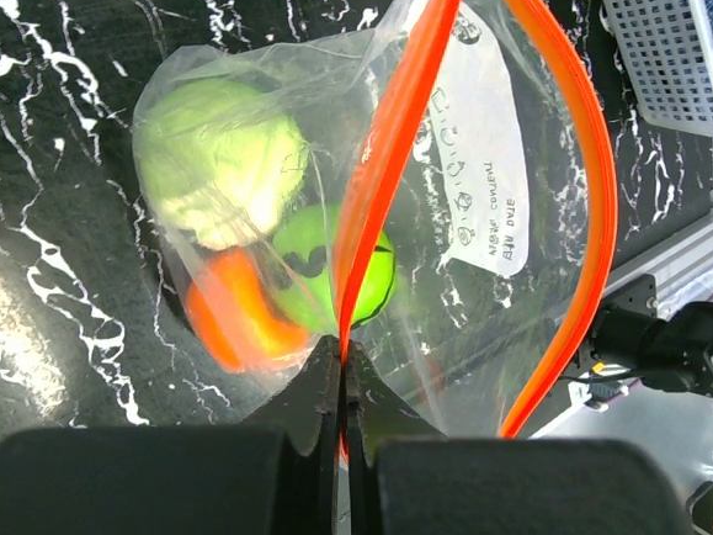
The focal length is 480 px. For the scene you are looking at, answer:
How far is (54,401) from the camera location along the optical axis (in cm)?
30.9

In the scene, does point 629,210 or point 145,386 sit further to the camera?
point 629,210

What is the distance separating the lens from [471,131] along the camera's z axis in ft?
1.373

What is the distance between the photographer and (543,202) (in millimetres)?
496

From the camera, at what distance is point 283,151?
281 millimetres

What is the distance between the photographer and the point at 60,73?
0.935ft

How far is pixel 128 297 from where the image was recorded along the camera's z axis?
0.321 m

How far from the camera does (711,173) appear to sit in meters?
0.626

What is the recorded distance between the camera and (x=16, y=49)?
27.4 centimetres

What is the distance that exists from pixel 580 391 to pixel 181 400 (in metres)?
0.455

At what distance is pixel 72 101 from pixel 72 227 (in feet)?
0.249

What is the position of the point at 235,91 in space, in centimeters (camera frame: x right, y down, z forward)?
(-7.6, -11.0, 30.3)

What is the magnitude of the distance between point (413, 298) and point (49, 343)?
0.281 m

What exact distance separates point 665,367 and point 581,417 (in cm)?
15.3

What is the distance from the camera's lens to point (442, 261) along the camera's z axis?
17.38 inches

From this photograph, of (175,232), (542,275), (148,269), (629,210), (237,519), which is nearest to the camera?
(237,519)

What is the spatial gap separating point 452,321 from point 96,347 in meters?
0.302

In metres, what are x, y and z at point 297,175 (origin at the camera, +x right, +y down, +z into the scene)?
(-0.035, -0.054, 0.285)

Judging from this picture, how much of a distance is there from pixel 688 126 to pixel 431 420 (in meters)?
0.393

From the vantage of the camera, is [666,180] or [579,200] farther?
[666,180]

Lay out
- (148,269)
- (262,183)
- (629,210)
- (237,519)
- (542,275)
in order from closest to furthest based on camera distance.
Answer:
(237,519) → (262,183) → (148,269) → (542,275) → (629,210)

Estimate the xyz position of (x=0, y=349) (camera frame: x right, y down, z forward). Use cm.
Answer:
(-22.0, 5.1, 29.1)

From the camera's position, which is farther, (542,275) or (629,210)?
(629,210)
